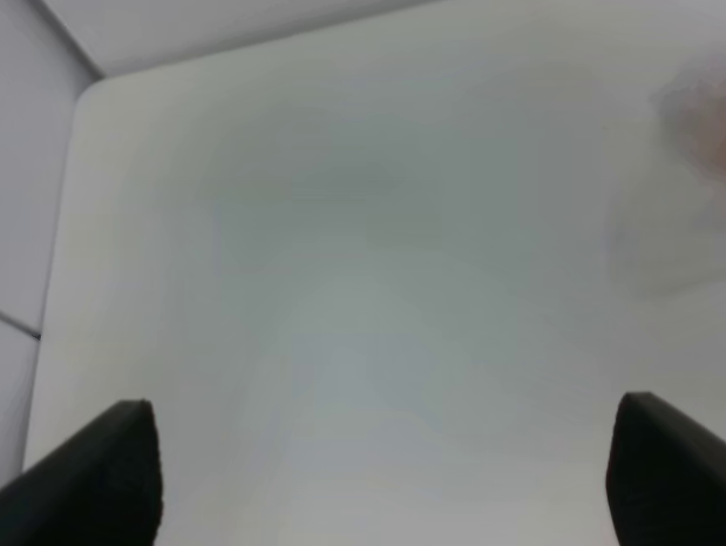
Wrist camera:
What's the distance from my viewpoint to the spot at (275,342) in centimeters? Digits only.
Answer: 47.8
Measured from the camera, is the spot at (456,55) farther than the spot at (482,307)?
Answer: yep
Determine the distance from the spot at (275,342) to the spot at (447,381). Measure in centimeters. Digits only.
Answer: 12.1
Please tell me the depth of the spot at (402,383) as seen from the camera. Measure in centimeters. Digits only.
Answer: 44.1
Checking: how far is the spot at (381,78) from my camera right now in centimeters? Digits only.
Answer: 56.4
how far is it the spot at (381,78) to the spot at (482,307)
Measure in centimeters. Digits only.
Answer: 21.8
What's the 3D distance the spot at (402,383) to the spot at (456,55) in centimeters? Digits only.
Answer: 26.7
